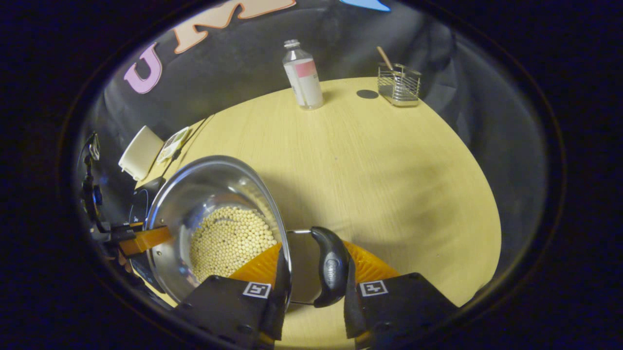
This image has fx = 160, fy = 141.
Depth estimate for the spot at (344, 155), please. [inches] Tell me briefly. The spot at (344, 155) sits 9.3 in from the camera.
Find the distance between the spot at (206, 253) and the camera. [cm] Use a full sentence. The range from the camera to the spot at (206, 253) is 17.7 cm.
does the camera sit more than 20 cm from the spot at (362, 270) no
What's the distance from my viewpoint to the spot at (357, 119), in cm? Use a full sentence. Measured from the camera, the spot at (357, 119) is 27.5 cm away.
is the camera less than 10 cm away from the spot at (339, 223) no
